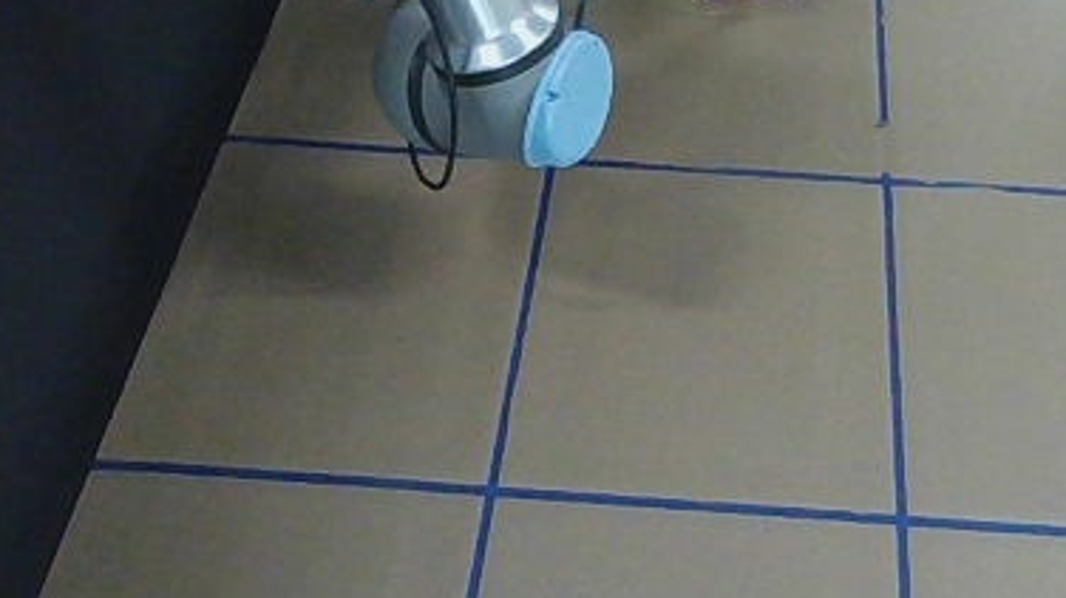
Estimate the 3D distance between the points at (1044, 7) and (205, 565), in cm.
118.3
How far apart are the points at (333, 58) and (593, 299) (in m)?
0.498
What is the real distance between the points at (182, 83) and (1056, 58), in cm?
112.7
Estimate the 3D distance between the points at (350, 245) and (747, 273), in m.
0.449
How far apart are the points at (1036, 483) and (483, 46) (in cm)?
67.3
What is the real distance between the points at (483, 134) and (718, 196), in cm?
40.3
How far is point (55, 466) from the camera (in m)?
1.140
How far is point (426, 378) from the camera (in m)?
1.088
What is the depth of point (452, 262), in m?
1.166
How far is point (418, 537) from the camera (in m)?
0.996
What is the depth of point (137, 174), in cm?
125.3
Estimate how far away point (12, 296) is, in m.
1.031
